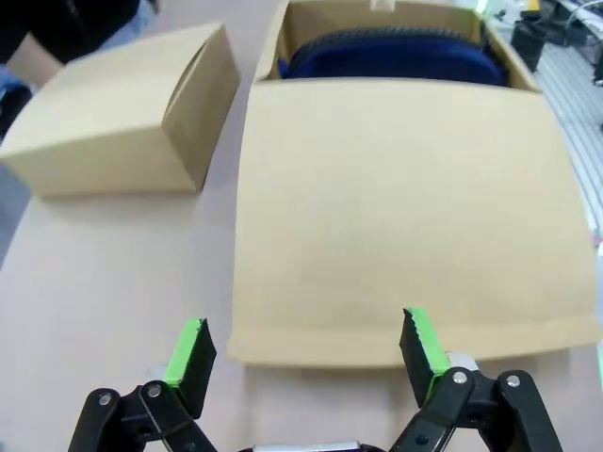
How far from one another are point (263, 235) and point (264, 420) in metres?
0.122

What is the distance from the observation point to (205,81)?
0.297m

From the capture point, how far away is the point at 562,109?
1.715ft

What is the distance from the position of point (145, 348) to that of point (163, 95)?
201 millimetres

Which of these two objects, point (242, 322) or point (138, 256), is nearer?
point (242, 322)

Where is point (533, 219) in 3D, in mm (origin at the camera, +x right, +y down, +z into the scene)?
(150, -7, 185)

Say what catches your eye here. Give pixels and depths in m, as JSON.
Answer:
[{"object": "box", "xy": [513, 62], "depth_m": 0.239}]

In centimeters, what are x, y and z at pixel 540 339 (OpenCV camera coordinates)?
(14.2, 6.4, 16.0)

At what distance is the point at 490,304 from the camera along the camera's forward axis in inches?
6.80

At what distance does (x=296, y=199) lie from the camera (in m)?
0.207

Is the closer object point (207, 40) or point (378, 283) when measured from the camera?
point (378, 283)

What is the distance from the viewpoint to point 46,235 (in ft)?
0.986

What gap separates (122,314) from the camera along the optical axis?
0.249 meters

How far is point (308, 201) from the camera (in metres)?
0.205

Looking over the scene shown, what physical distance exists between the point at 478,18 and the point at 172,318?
0.428 meters

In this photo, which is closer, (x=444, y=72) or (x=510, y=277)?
(x=510, y=277)

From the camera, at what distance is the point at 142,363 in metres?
0.227

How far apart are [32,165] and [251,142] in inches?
9.95
